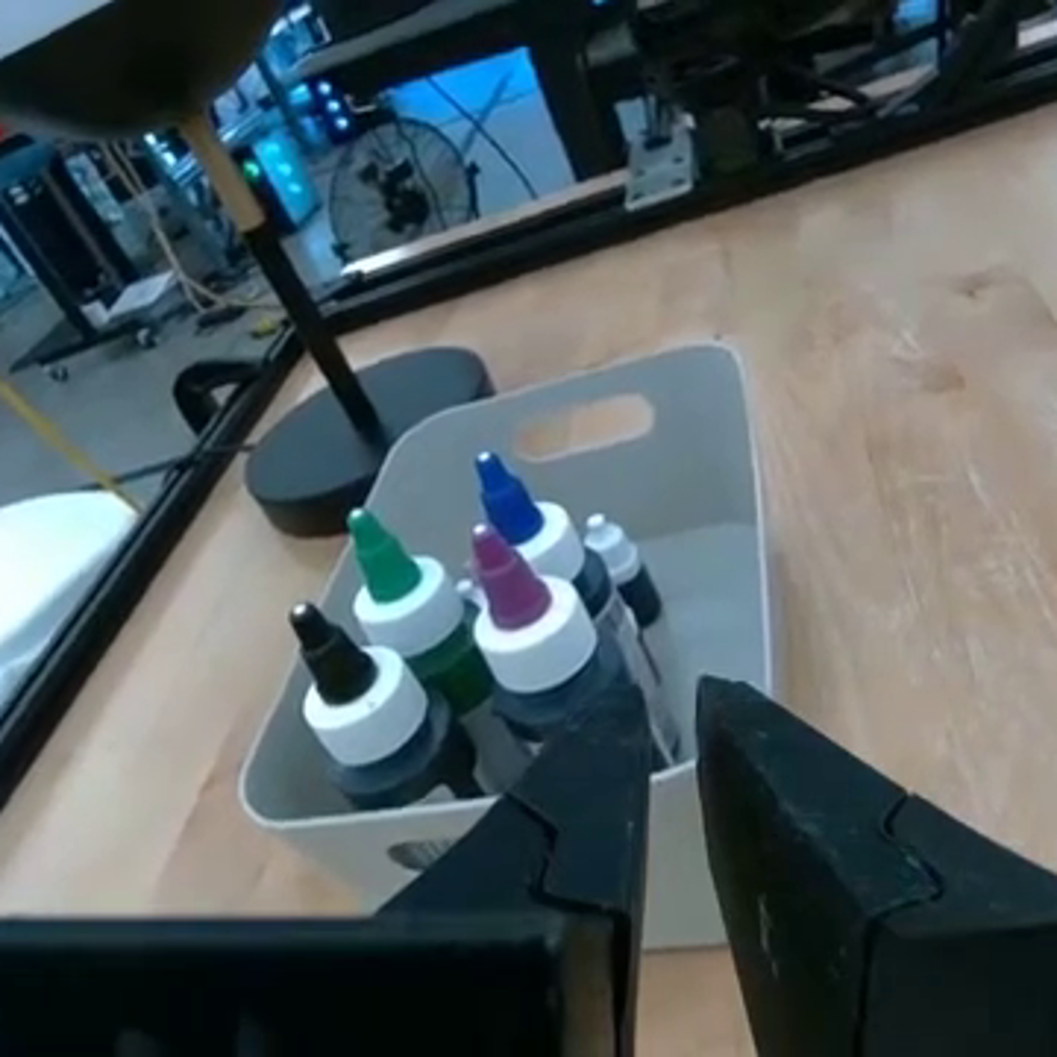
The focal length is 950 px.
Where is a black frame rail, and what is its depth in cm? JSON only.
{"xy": [480, 259], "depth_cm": 74.3}
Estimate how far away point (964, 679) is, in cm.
29.4
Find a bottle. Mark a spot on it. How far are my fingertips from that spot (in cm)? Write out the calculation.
Where the fingertips would meet: at (662, 706), depth: about 11.0 cm
Bottle: at (400, 750), depth: about 23.5 cm
Ahead = object depth - fingertip depth = 23.5 - 11.0 = 12.5 cm
Right of the fingertips: about -5.3 cm
Down from the fingertips: about 3.3 cm
Total distance = sqrt(ahead^2 + right^2 + down^2) = sqrt(12.5^2 + (-5.3)^2 + 3.3^2) = 14.0 cm
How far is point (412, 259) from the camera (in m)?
0.815
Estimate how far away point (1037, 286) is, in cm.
45.7
